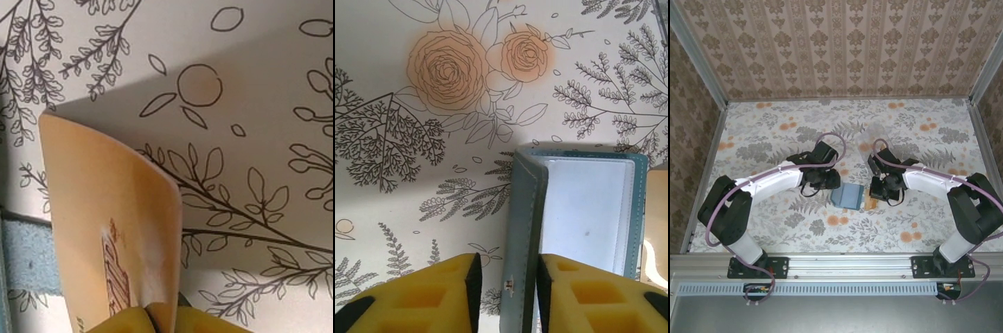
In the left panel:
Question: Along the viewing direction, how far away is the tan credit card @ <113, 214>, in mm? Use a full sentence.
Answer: The estimated depth of the tan credit card @ <113, 214> from the camera is 99 millimetres.

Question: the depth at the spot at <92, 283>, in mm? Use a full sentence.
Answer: In this image, the depth of the spot at <92, 283> is roughly 112 millimetres.

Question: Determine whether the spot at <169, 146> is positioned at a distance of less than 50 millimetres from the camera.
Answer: no

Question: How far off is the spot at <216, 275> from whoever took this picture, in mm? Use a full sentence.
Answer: The spot at <216, 275> appears at a camera distance of 109 millimetres.

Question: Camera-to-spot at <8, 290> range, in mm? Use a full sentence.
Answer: From where the picture was taken, the spot at <8, 290> is about 132 millimetres away.

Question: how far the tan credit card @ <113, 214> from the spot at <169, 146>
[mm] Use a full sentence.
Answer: The distance of the tan credit card @ <113, 214> from the spot at <169, 146> is about 19 millimetres.

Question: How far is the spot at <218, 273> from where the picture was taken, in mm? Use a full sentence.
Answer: The distance between the lens and the spot at <218, 273> is 109 millimetres.

